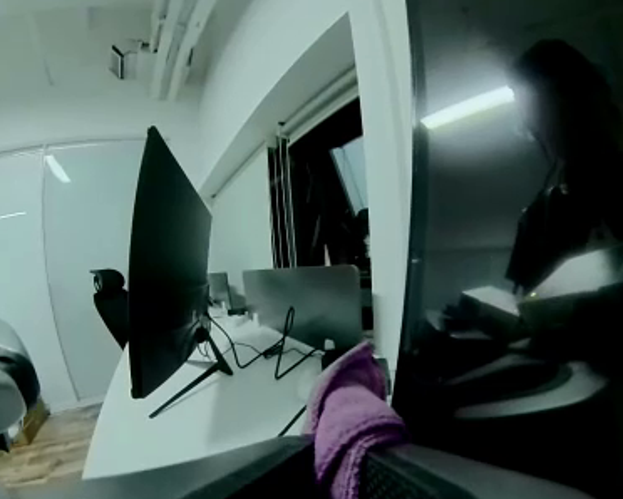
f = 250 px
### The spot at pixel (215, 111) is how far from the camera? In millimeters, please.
approximately 1931 mm

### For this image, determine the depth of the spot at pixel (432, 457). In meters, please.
approximately 0.063 m

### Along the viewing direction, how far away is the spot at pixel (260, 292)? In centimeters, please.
approximately 106.3 cm

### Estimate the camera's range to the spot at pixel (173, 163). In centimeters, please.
approximately 41.4 cm

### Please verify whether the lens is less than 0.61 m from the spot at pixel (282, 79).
nope

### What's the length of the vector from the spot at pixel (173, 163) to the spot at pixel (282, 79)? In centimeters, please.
approximately 84.1 cm

